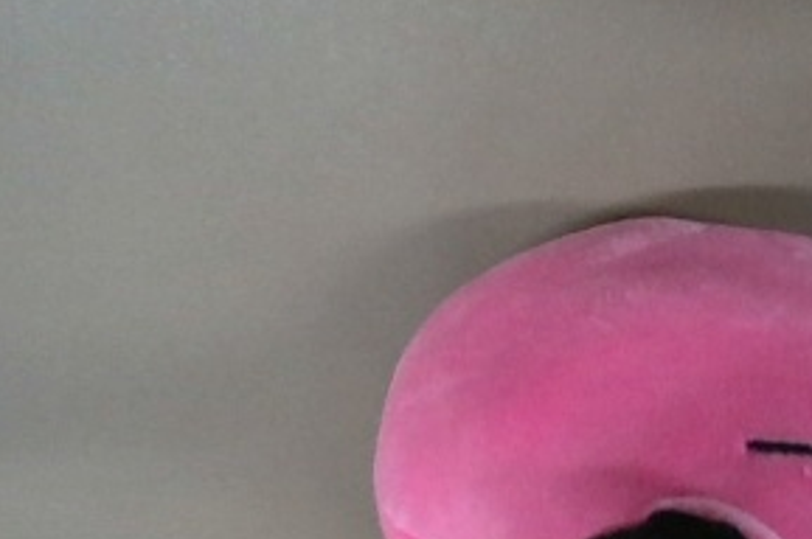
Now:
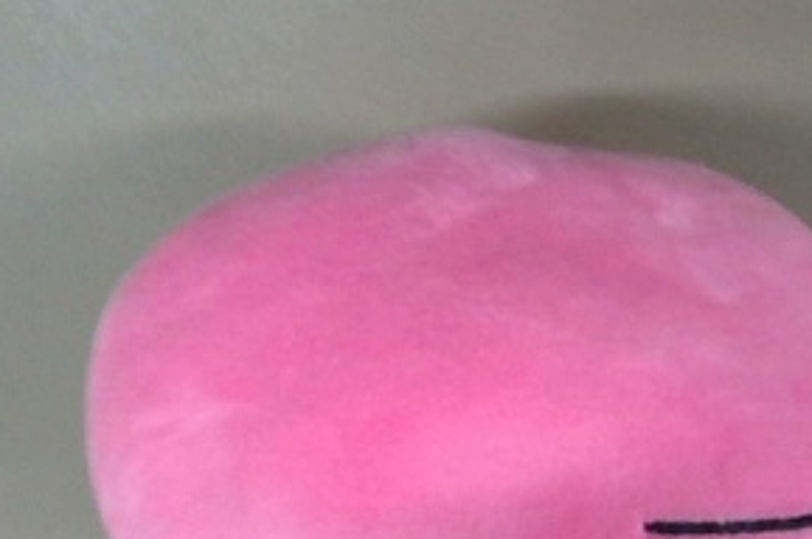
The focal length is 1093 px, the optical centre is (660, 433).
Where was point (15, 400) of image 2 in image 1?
[233, 363]
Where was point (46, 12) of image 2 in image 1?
out of view
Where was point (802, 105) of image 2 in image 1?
out of view
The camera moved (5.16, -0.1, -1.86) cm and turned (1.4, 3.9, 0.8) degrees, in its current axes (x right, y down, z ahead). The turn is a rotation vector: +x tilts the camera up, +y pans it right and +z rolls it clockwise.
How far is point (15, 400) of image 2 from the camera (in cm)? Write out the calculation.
In image 1: (233, 363)
Lens distortion: small
Without the rotation = (233, 363) rotated by (-1.4, -3.9, -0.8) degrees = (145, 395)
Parallax in x = 145 − 15 = 130 px
Pixels from centre = 145 − 660 = -515 px
Depth = (focal length × move right − pixels from centre × move ahead) / parallax = (1093 × 5.16 − (-515) × (-1.86)) / 130 = (5639.88 − 957.9) / 130 = 4681.98 / 130 = 36.0 cm
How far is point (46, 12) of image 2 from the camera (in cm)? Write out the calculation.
In image 1: out of view, so can't triangulate
Estimated depth ≈ 30.5 cm
